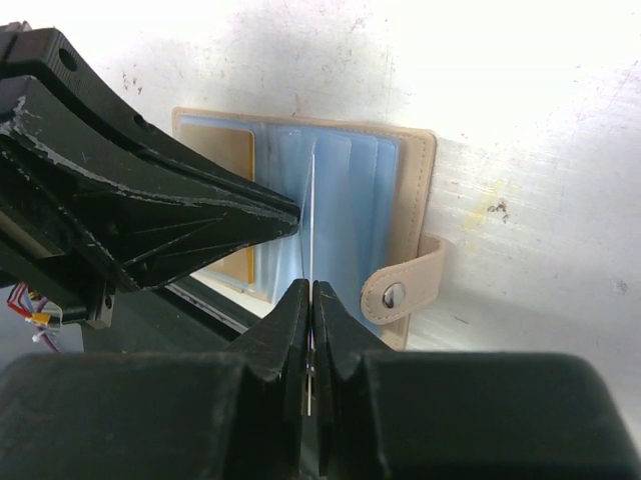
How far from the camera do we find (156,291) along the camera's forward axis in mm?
309

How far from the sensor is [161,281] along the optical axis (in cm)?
18.3

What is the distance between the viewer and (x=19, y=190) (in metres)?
0.118

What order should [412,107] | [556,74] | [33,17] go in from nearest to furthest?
[556,74] < [412,107] < [33,17]

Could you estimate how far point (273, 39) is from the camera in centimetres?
18.6

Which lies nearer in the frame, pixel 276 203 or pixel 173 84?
pixel 276 203

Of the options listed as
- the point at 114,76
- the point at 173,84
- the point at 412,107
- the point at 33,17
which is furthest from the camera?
the point at 33,17

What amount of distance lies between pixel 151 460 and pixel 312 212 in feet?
0.548

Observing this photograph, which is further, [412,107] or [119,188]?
[412,107]

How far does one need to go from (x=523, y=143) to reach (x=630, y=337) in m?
0.075

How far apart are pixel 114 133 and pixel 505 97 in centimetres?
13.9

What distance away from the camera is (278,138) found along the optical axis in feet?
0.632

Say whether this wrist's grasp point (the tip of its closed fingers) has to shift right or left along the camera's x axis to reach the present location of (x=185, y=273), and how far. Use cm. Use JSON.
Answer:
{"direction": "left", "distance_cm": 6.0}

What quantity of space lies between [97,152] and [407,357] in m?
0.131

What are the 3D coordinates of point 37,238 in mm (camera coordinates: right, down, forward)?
(-91, 0, 126)

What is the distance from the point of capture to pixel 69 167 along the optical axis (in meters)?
0.119

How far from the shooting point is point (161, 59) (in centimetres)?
23.5

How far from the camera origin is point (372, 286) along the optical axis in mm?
132

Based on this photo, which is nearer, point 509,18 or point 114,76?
point 509,18

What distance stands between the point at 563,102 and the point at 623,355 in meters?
0.089

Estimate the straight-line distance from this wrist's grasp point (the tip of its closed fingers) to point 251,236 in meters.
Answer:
0.053

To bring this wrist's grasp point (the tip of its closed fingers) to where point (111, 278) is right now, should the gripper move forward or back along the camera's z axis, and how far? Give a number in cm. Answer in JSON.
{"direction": "forward", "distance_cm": 1.9}

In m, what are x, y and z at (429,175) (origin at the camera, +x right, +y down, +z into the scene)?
(0.044, -0.025, 0.158)

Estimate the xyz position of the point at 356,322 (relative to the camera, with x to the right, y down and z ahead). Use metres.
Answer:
(0.009, 0.021, 0.099)

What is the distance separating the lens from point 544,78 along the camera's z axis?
0.422 ft

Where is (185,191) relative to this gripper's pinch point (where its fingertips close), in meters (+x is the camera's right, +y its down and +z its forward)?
(-0.049, -0.037, 0.004)

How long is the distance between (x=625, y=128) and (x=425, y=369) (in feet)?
0.426
